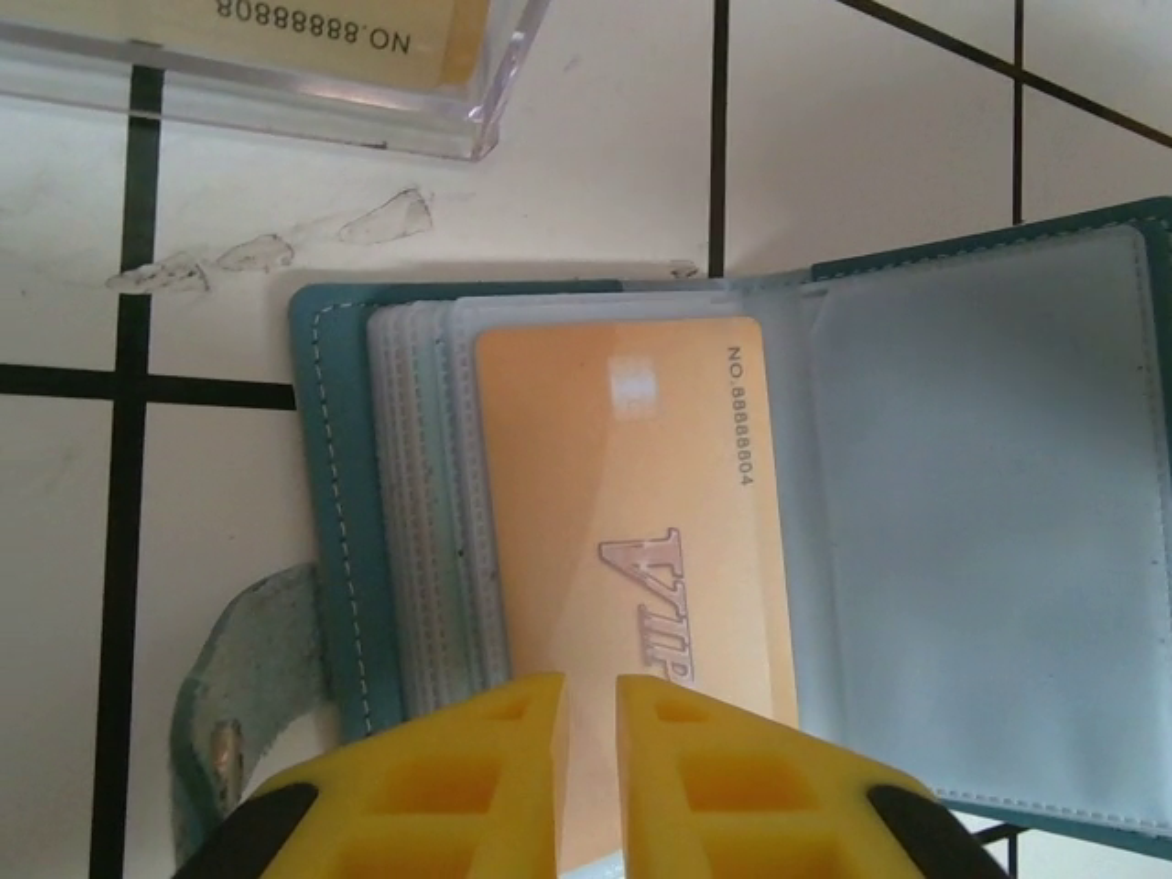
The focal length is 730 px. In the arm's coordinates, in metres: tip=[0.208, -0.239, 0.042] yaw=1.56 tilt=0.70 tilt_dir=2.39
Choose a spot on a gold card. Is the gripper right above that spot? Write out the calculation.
Gold card: pixel (632, 533)
Where the gripper would land: (525, 668)
Offset right in the picture ≈ 0.019 m
Offset up in the picture ≈ 0.019 m
Picture right, in the arm's axes = (cos(yaw), sin(yaw)) = (cos(1.56), sin(1.56)) = (0.011, 1.000)
Picture up, in the arm's axes = (-sin(yaw), cos(yaw)) = (-1.000, 0.011)
Move = offset right × picture right + offset up × picture up = 0.019 × (0.011, 1.000) + 0.019 × (-1.000, 0.011) = (-0.019, 0.019) m
Target = tip + move = (0.208, -0.239) + (-0.019, 0.019) = (0.189, -0.220) m
Distance to move = √((-0.019)² + 0.019²) = 0.027 m
Lined up (within 0.02 m)? 0.027 ≥ 0.02, so no
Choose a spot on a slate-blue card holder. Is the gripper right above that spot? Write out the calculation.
Slate-blue card holder: pixel (1026, 552)
Where the gripper would land: (525, 668)
Offset right in the picture ≈ 0.076 m
Offset up in the picture ≈ 0.016 m
Picture right, in the arm's axes = (cos(yaw), sin(yaw)) = (cos(1.56), sin(1.56)) = (0.011, 1.000)
Picture up, in the arm's axes = (-sin(yaw), cos(yaw)) = (-1.000, 0.011)
Move = offset right × picture right + offset up × picture up = 0.076 × (0.011, 1.000) + 0.016 × (-1.000, 0.011) = (-0.015, 0.076) m
Target = tip + move = (0.208, -0.239) + (-0.015, 0.076) = (0.193, -0.163) m
Distance to move = √((-0.015)² + 0.076²) = 0.077 m
Lined up (within 0.02 m)? 0.077 ≥ 0.02, so no
